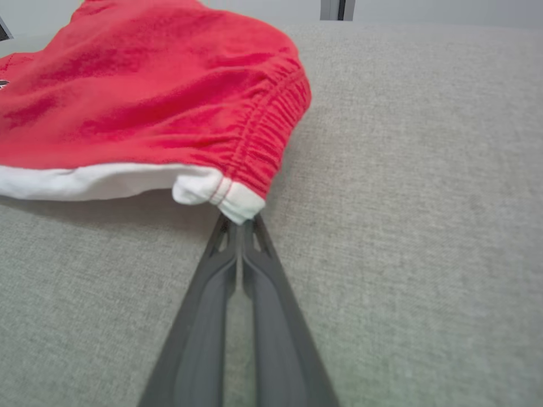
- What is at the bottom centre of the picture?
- It is a pair of dark gripper fingers.
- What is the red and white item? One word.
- Clothing
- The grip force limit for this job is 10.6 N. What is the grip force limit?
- 10.6 N
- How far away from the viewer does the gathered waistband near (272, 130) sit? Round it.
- about 4 in
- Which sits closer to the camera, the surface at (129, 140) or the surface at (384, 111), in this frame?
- the surface at (129, 140)
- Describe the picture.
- A dark gripper holds or touches the edge of a red and white garment on a plain grey surface.
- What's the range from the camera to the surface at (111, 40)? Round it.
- about 5 in
